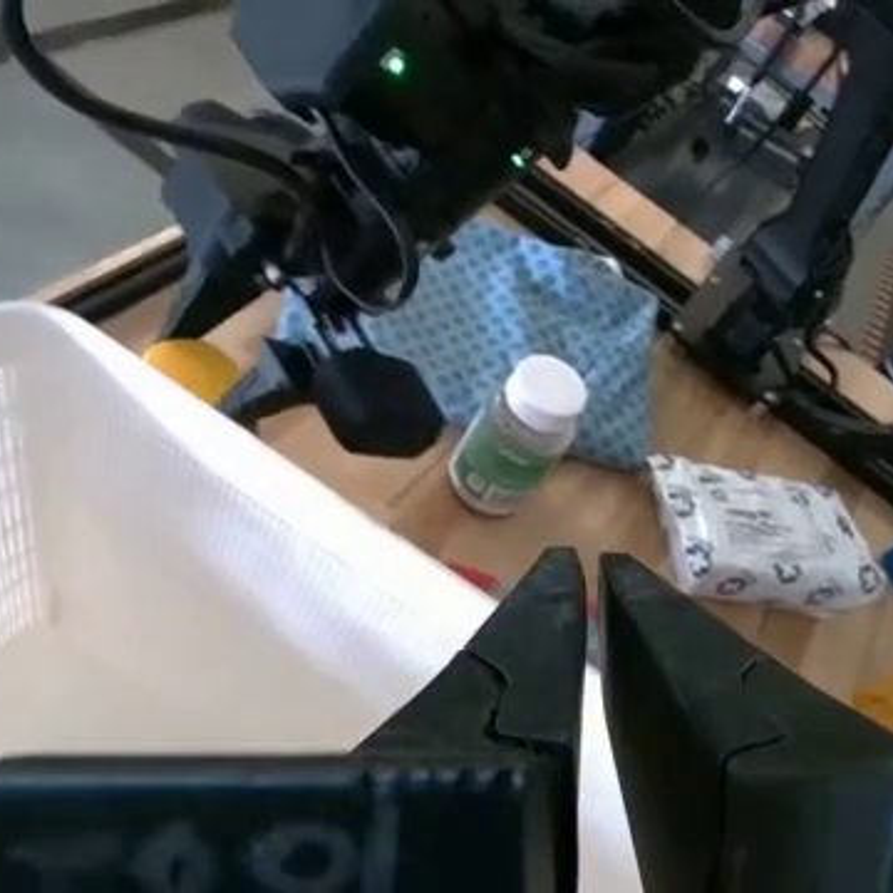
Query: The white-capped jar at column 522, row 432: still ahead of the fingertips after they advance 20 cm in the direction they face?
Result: Yes.
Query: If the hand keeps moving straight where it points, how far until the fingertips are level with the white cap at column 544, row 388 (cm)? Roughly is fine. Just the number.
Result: 39
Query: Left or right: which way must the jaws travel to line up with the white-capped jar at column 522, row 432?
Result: left
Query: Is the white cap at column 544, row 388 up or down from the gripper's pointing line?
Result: down
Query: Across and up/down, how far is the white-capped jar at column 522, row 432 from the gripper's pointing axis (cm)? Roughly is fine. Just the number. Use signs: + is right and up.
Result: (-1, -10)
